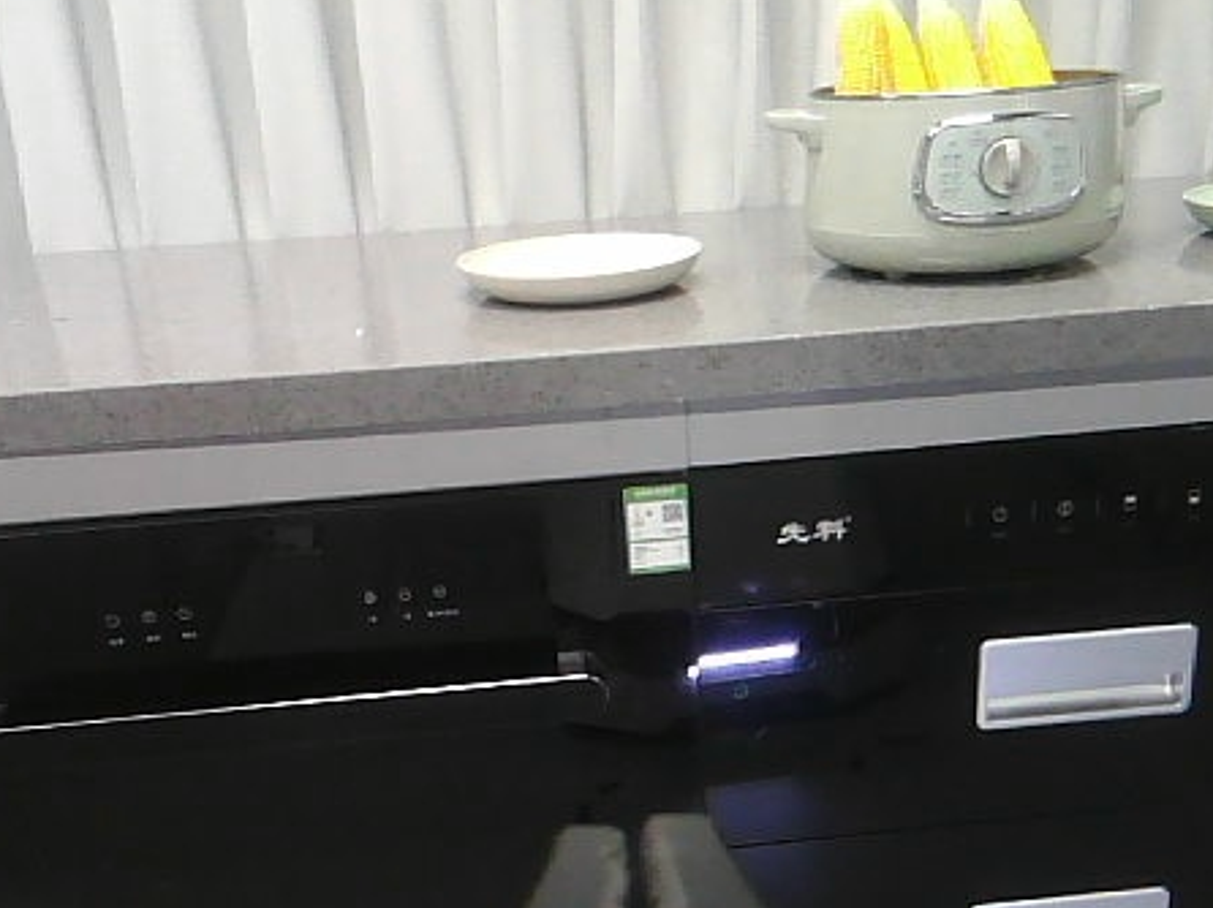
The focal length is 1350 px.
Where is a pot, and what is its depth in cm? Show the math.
Location: (991, 180)
Opposite edges: (808, 186), (1123, 165)
Apparent span = √((1123 - 808)² + (186 - 165)²) = 316 px
Physical span ≈ 23.0 cm
Distance from the camera = focal length · physical span / apparent span = 1350 · 23.0 / 316 = 98.3 cm
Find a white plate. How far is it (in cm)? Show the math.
Location: (596, 275)
Opposite edges: (469, 275), (692, 261)
Apparent span = √((692 - 469)² + (275 - 261)²) = 223 px
Physical span ≈ 17.0 cm
Distance from the camera = focal length · physical span / apparent span = 1350 · 17.0 / 223 = 102.9 cm
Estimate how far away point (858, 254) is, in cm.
103.0
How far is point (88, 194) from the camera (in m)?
1.442
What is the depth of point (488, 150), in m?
1.461
